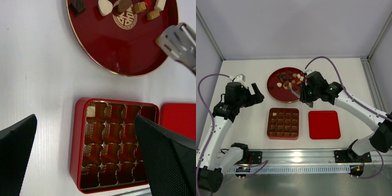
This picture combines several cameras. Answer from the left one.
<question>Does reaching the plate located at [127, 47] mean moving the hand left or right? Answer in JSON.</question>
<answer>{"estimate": "right"}</answer>
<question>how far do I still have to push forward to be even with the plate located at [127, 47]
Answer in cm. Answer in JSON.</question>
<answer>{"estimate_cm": 26}</answer>
